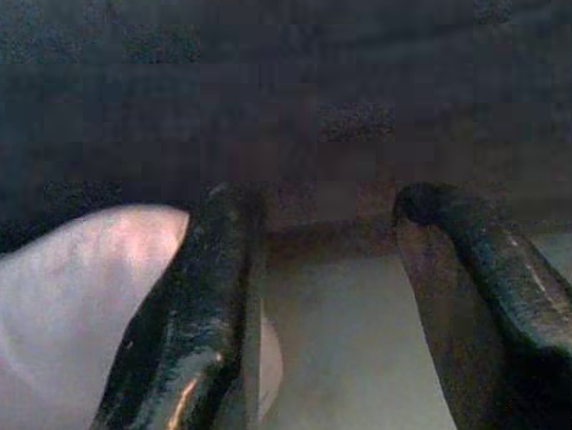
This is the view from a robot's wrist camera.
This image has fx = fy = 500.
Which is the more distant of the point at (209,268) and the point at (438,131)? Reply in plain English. It's the point at (438,131).
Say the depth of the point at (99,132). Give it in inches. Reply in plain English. That's 9.8 inches.
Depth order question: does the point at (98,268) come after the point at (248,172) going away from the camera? no
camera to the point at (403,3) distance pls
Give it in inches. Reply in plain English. Its depth is about 9.0 inches.
